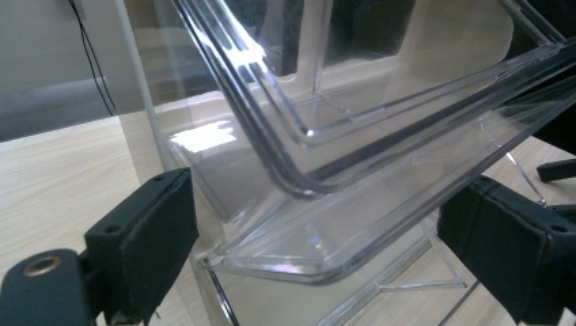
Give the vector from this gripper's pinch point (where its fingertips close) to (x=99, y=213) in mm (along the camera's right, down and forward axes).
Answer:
(-189, 41, 165)

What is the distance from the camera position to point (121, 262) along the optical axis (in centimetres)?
6.2

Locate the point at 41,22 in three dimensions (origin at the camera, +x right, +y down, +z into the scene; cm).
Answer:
(-91.5, -52.3, 108.6)

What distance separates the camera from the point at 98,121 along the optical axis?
15.36 inches

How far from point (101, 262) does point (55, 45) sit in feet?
4.85

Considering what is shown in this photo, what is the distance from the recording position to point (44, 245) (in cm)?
25.0

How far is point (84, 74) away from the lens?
126.6cm

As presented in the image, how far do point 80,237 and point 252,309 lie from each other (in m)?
0.17

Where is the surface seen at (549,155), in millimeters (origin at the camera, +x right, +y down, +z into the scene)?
(393, -12, 440)

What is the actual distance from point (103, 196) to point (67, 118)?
123.0 centimetres

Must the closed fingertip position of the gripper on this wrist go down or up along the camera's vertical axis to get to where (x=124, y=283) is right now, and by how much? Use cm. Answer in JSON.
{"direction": "down", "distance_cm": 1.8}

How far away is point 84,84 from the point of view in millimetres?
1297

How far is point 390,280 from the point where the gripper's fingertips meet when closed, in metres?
0.19

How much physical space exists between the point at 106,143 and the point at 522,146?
23.32 inches

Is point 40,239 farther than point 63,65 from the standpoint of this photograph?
No

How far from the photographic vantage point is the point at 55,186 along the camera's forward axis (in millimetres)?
299

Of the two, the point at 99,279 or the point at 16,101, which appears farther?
the point at 16,101

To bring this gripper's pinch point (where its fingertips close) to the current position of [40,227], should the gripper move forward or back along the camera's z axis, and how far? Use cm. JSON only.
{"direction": "forward", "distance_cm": 14.8}

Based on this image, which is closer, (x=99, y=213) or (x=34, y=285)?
(x=34, y=285)

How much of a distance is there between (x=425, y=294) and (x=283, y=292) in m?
0.12

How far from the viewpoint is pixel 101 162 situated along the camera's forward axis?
33.2 cm

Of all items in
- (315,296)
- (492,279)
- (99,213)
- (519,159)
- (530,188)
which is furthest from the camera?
(519,159)

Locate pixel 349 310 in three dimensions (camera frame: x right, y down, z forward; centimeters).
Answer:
(4.9, 11.6, 23.2)

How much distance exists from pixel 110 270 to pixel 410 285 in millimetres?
252

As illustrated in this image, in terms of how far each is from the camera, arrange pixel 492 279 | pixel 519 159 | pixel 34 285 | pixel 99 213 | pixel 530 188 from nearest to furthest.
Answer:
pixel 34 285 < pixel 492 279 < pixel 99 213 < pixel 530 188 < pixel 519 159

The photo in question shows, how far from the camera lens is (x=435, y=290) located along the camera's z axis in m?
0.25

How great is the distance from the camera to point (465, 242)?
0.273 ft
